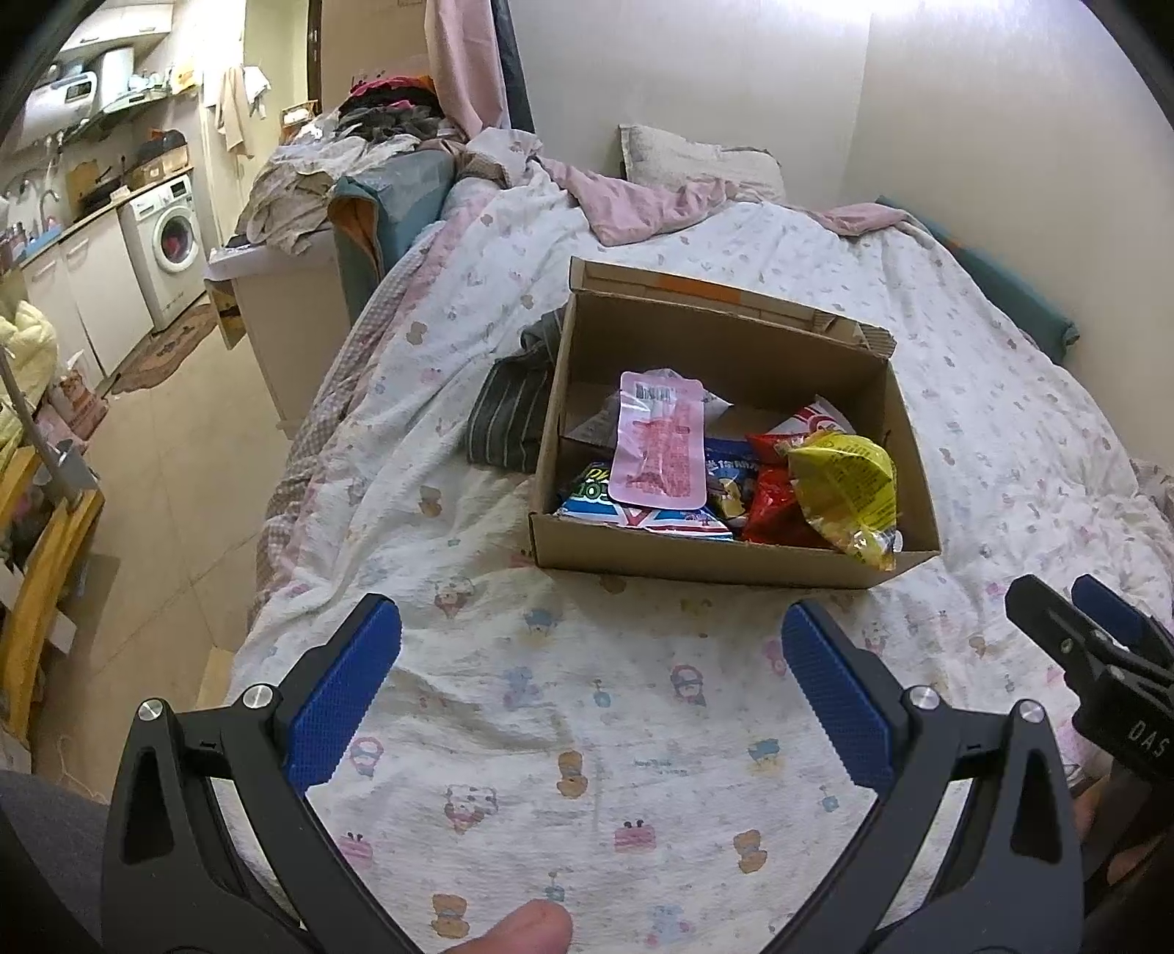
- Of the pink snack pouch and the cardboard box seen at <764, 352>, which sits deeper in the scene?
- The cardboard box
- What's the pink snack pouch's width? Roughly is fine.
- 6 centimeters
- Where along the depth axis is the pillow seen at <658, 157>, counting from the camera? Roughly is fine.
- 126 centimeters
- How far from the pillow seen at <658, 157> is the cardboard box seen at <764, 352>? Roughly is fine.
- 133 centimeters
